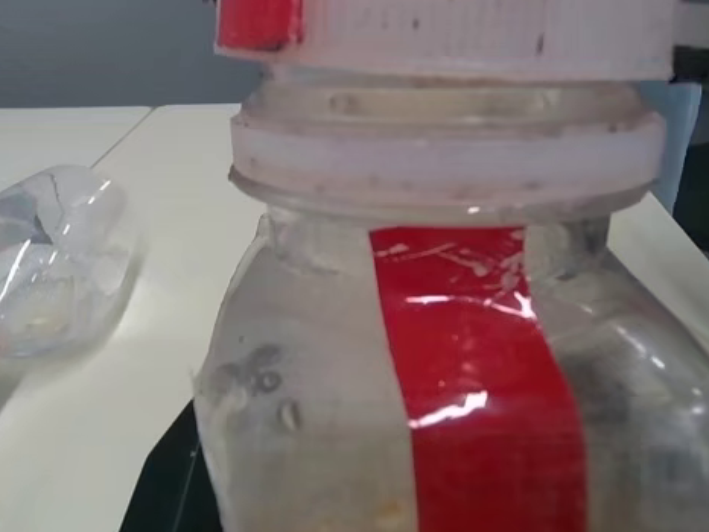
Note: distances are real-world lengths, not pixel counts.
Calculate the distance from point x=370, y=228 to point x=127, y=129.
About 549 mm.
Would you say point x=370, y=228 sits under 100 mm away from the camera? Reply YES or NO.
YES.
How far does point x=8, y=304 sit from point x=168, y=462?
~232 mm
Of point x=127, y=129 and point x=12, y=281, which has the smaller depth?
That's point x=12, y=281.
